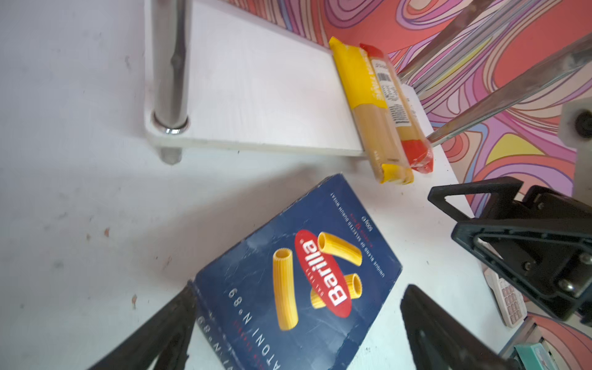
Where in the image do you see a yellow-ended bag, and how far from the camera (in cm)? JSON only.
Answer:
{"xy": [368, 105], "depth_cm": 34.1}

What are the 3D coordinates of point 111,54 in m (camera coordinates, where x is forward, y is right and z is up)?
(0.255, -0.230, 0.145)

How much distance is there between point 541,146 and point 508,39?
11.86 inches

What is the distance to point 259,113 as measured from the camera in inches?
9.87

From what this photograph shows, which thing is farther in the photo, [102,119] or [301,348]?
[102,119]

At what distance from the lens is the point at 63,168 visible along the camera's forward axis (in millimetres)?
192

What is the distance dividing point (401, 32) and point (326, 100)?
45.1 centimetres

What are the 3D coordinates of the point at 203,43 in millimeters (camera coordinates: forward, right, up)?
(249, -114, 154)

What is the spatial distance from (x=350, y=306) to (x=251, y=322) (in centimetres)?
9.9

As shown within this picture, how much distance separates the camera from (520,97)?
0.318 meters

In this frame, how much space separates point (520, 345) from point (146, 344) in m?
0.709

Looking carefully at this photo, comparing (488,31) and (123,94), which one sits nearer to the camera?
(123,94)

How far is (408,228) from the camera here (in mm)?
421

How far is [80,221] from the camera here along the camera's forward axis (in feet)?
0.606

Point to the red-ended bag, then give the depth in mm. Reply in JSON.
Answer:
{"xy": [397, 105], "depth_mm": 393}

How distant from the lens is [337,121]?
12.80 inches

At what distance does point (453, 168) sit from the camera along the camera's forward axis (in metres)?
0.698

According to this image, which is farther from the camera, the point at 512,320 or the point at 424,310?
the point at 512,320

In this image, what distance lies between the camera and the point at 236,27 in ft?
0.950
